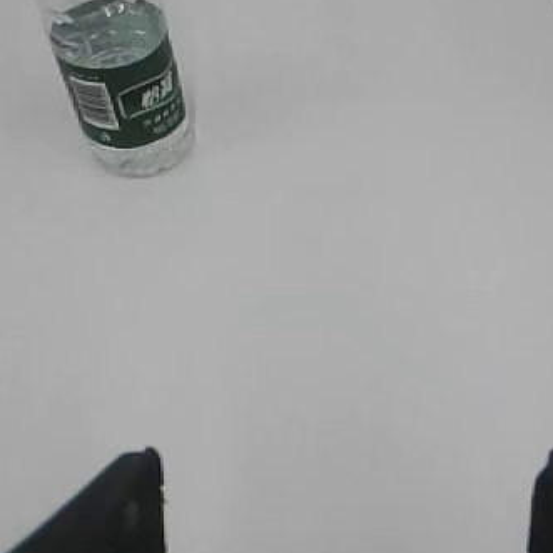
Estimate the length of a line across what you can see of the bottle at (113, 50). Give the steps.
True size: about 5.5 cm
Endpoints: (57, 65), (168, 36)
Size in the image = sqrt((168 - 57)^2 + (65 - 36)^2) = 115 px
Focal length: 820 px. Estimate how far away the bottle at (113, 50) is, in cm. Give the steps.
Depth = focal length * true size / size in the image = 820 * 5.5 / 115 = 39.2 cm
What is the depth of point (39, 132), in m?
0.47
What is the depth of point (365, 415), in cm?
35.7
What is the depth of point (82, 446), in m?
0.35
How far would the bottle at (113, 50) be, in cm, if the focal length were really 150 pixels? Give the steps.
Depth = focal length * true size / size in the image = 150 * 5.5 / 115 = 7.2 cm
